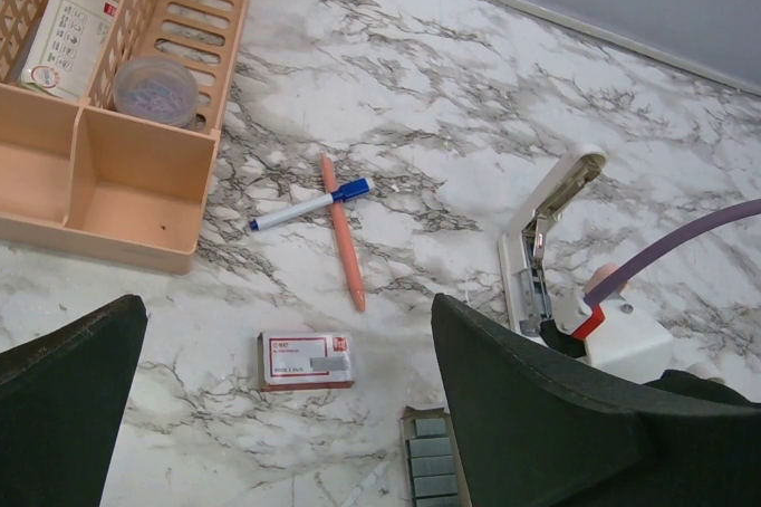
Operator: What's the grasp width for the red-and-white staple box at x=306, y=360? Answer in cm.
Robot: 3.9 cm
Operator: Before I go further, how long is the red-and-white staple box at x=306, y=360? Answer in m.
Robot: 0.068 m
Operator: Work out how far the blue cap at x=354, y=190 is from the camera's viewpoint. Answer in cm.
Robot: 40.1 cm
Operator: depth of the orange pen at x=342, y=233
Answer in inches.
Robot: 15.7 in
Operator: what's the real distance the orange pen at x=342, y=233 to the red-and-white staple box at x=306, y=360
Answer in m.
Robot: 0.110 m
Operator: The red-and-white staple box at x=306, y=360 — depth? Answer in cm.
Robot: 34.2 cm
